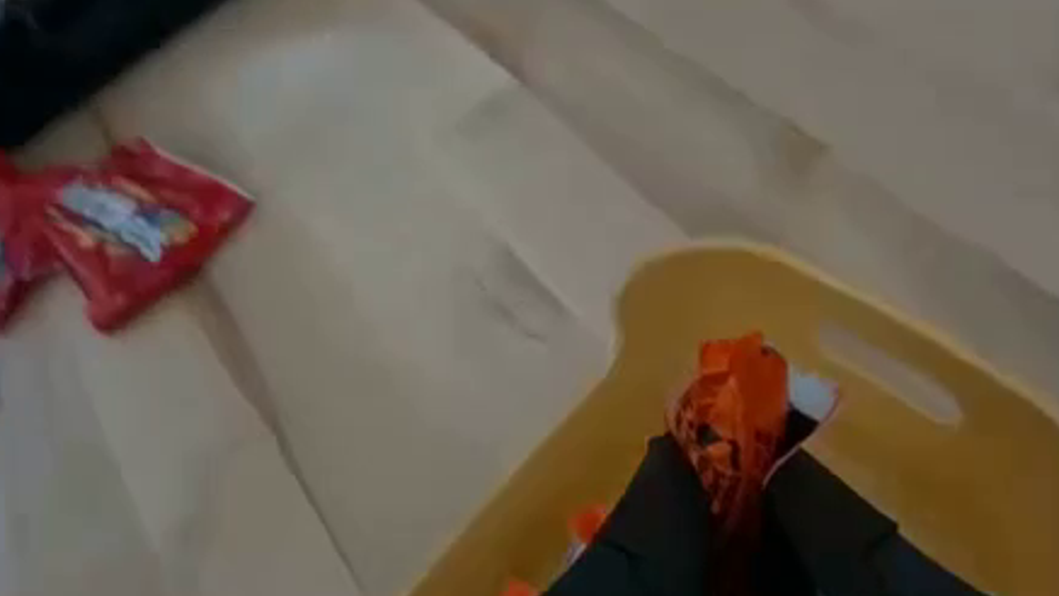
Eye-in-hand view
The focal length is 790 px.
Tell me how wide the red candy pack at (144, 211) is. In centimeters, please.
Around 5.7 cm, I'd say.

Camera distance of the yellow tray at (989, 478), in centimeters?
About 15.2 cm.

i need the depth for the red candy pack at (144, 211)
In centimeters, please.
Roughly 28.5 cm.

